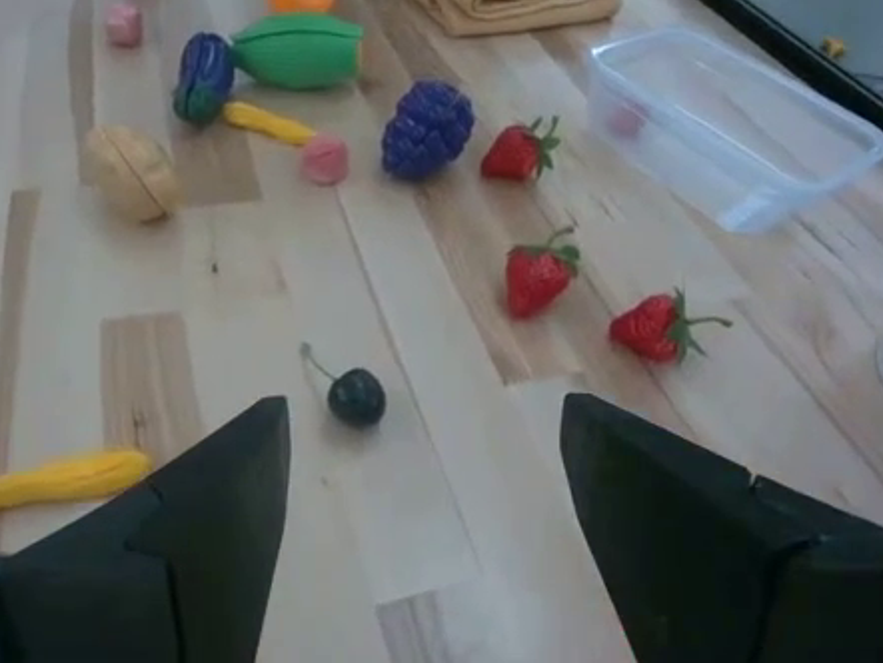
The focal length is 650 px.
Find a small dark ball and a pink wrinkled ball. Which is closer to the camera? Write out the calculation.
Small dark ball: at (356, 394), depth ≈ 27.1 cm
Pink wrinkled ball: at (326, 154), depth ≈ 38.0 cm
Compare the depths: 27.1 < 38.0
Answer: small dark ball
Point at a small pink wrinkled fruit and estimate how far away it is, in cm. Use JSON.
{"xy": [120, 14], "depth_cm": 45.5}
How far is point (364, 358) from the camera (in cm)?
30.8
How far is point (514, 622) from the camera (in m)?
0.237
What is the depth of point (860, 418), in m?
0.321
